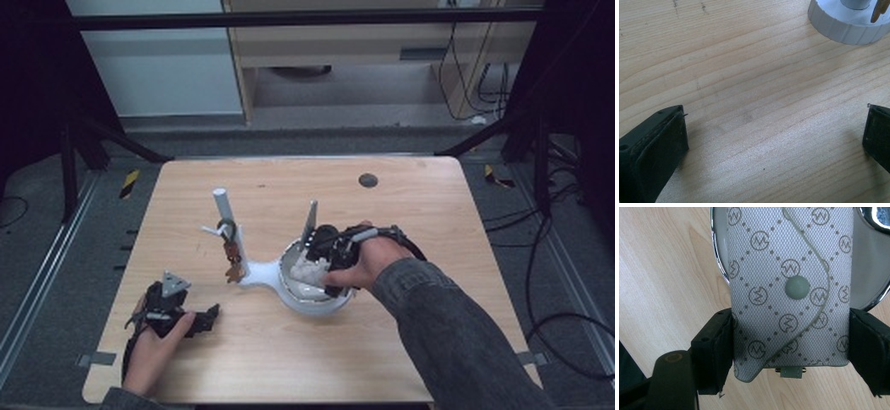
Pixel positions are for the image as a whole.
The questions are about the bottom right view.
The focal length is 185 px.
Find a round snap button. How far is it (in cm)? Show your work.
Position in the image: (788, 286)
Edge pixels: (785, 287), (809, 287)
Size in the image = 809 - 785 = 24 px
True size ≈ 1.0 cm
Depth = focal length * true size / size in the image = 185 * 1.0 / 24 = 7.7 cm
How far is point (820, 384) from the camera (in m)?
0.24
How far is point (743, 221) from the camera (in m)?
0.08
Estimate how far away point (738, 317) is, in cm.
8.5
